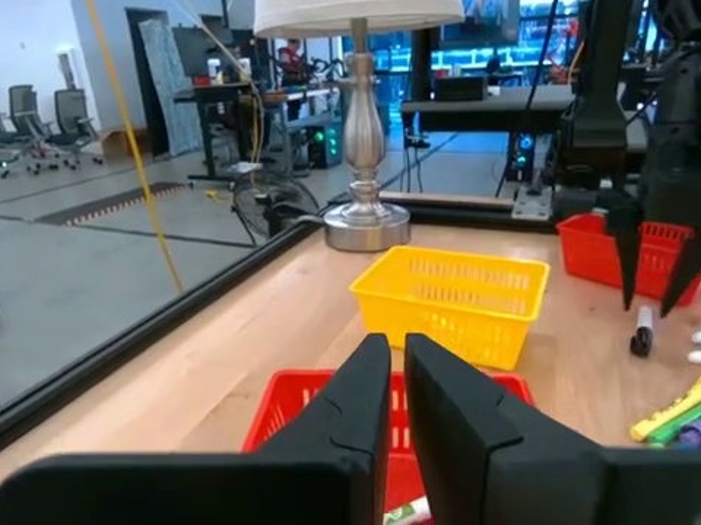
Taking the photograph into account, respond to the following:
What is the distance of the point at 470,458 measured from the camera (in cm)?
6.4

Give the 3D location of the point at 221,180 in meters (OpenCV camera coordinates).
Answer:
(-1.230, -0.783, 4.485)

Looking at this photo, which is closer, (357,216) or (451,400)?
(451,400)

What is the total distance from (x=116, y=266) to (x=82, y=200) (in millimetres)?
2035

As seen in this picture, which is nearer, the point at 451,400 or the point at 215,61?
the point at 451,400

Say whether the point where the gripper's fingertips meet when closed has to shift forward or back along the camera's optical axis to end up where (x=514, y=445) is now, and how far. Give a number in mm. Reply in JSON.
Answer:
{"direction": "back", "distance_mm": 51}

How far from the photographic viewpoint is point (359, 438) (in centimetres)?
6.0

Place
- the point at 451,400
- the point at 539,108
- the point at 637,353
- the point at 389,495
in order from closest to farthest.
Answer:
1. the point at 451,400
2. the point at 389,495
3. the point at 637,353
4. the point at 539,108

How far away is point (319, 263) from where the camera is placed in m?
0.63

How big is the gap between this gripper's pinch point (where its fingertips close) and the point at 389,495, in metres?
0.20

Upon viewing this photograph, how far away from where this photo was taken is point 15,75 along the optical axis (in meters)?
5.24

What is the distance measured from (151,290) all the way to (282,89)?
2.51 meters

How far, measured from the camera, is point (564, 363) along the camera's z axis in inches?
15.65

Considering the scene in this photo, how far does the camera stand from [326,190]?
3789 mm

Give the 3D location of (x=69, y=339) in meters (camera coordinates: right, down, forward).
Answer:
(-1.273, 0.347, 2.108)

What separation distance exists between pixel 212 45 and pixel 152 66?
1337 millimetres

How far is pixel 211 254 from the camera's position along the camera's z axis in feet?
9.92

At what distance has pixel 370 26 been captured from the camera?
1.916ft

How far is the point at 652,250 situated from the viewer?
0.48m

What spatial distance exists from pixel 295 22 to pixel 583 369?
45.8cm

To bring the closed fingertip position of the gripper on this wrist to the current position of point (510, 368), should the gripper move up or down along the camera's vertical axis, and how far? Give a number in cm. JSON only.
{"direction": "down", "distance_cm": 6.8}

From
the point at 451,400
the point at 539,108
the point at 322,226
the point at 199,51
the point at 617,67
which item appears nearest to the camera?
the point at 451,400

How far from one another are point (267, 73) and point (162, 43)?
1579 mm

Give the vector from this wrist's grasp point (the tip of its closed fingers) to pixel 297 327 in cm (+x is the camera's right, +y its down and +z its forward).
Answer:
(-6.3, 4.6, 36.8)

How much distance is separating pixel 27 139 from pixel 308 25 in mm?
6131

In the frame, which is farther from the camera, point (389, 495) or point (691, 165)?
point (691, 165)

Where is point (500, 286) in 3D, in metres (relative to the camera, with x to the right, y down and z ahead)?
(0.149, 0.024, 0.472)
